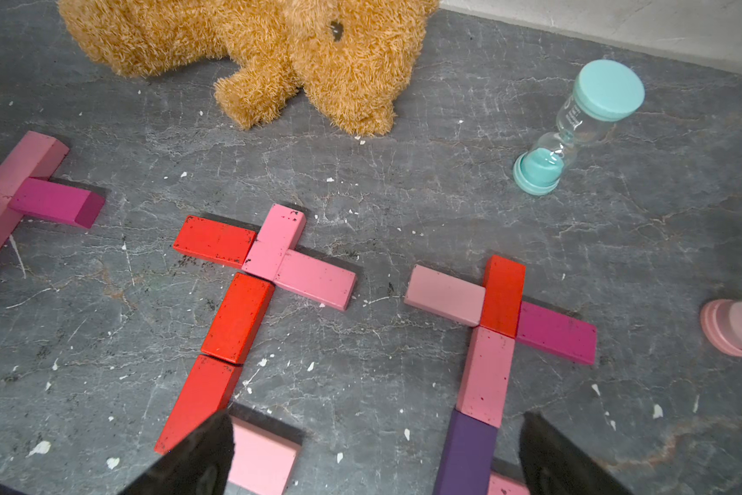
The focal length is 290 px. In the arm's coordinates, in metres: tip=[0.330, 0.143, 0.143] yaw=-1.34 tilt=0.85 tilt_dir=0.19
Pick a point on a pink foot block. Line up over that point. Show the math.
Pink foot block: pixel (268, 457)
Where the gripper would land: (374, 402)
Offset right in the picture ≈ -0.069 m
Offset up in the picture ≈ -0.031 m
Picture right, in the arm's axes = (cos(yaw), sin(yaw)) = (cos(-1.34), sin(-1.34)) = (0.229, -0.973)
Picture up, in the arm's axes = (-sin(yaw), cos(yaw)) = (0.973, 0.229)
Move = offset right × picture right + offset up × picture up = -0.069 × (0.229, -0.973) + (-0.031) × (0.973, 0.229) = (-0.046, 0.060) m
Goal = tip + move = (0.330, 0.143) + (-0.046, 0.060) = (0.284, 0.203) m
Distance to move = √((-0.046)² + 0.060²) = 0.076 m
Already lined up (within 0.02 m)? 0.076 ≥ 0.02, so no
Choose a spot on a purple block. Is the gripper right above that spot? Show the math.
Purple block: pixel (466, 463)
Where the gripper would land: (374, 402)
Offset right in the picture ≈ 0.063 m
Offset up in the picture ≈ -0.033 m
Picture right, in the arm's axes = (cos(yaw), sin(yaw)) = (cos(-1.34), sin(-1.34)) = (0.229, -0.973)
Picture up, in the arm's axes = (-sin(yaw), cos(yaw)) = (0.973, 0.229)
Move = offset right × picture right + offset up × picture up = 0.063 × (0.229, -0.973) + (-0.033) × (0.973, 0.229) = (-0.018, -0.069) m
Goal = tip + move = (0.330, 0.143) + (-0.018, -0.069) = (0.312, 0.074) m
Distance to move = √((-0.018)² + (-0.069)²) = 0.071 m
Lined up (within 0.02 m)? 0.071 ≥ 0.02, so no
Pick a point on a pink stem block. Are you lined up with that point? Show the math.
Pink stem block: pixel (485, 375)
Where the gripper would land: (374, 402)
Offset right in the picture ≈ 0.081 m
Offset up in the picture ≈ 0.019 m
Picture right, in the arm's axes = (cos(yaw), sin(yaw)) = (cos(-1.34), sin(-1.34)) = (0.229, -0.973)
Picture up, in the arm's axes = (-sin(yaw), cos(yaw)) = (0.973, 0.229)
Move = offset right × picture right + offset up × picture up = 0.081 × (0.229, -0.973) + 0.019 × (0.973, 0.229) = (0.037, -0.074) m
Goal = tip + move = (0.330, 0.143) + (0.037, -0.074) = (0.367, 0.069) m
Distance to move = √(0.037² + (-0.074)²) = 0.083 m
Lined up (within 0.02 m)? 0.083 ≥ 0.02, so no
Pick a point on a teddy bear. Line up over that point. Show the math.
Teddy bear: pixel (272, 49)
Where the gripper would land: (374, 402)
Offset right in the picture ≈ -0.099 m
Offset up in the picture ≈ 0.277 m
Picture right, in the arm's axes = (cos(yaw), sin(yaw)) = (cos(-1.34), sin(-1.34)) = (0.229, -0.973)
Picture up, in the arm's axes = (-sin(yaw), cos(yaw)) = (0.973, 0.229)
Move = offset right × picture right + offset up × picture up = -0.099 × (0.229, -0.973) + 0.277 × (0.973, 0.229) = (0.247, 0.160) m
Goal = tip + move = (0.330, 0.143) + (0.247, 0.160) = (0.577, 0.303) m
Distance to move = √(0.247² + 0.160²) = 0.294 m
Already lined up (within 0.02 m)? 0.294 ≥ 0.02, so no
